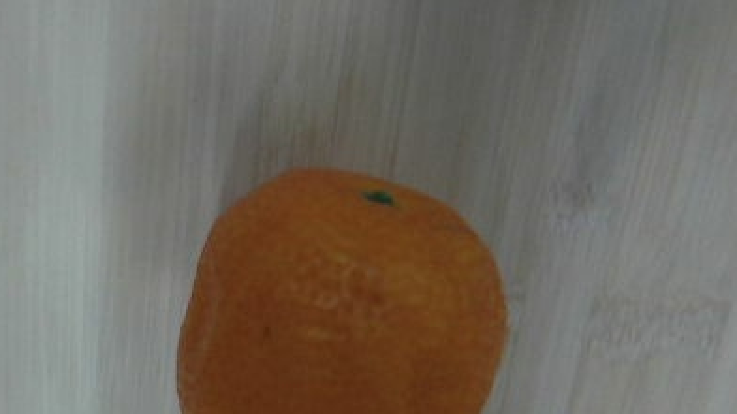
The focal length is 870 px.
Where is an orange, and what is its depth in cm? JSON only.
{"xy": [346, 324], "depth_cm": 15.9}
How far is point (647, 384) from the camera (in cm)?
23.6
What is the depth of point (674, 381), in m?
0.236
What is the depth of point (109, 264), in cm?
22.0
